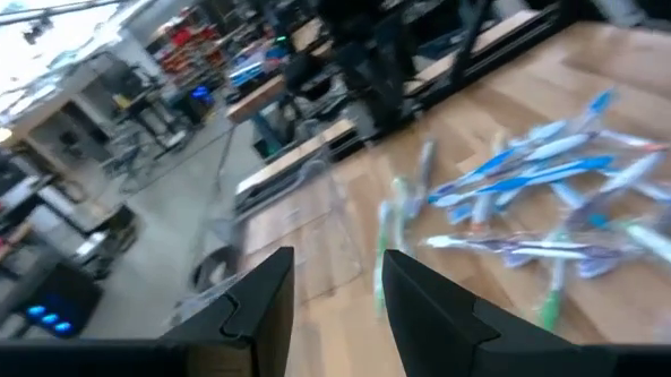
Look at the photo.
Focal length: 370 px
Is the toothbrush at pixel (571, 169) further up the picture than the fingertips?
Yes.
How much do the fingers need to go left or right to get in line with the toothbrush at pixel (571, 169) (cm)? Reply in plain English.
The off-center distance of the toothbrush at pixel (571, 169) from the gripper centerline is 26.5 cm right.
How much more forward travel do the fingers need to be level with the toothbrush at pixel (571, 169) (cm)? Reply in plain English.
Measured along the approach axis, the fingertips are short of the toothbrush at pixel (571, 169) by 28.0 cm.
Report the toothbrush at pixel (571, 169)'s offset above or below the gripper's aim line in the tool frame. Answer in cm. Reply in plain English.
The up/down move of the end effector in its own frame that lines it up with the toothbrush at pixel (571, 169) is 3.8 cm down.
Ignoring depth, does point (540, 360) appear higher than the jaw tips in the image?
No.
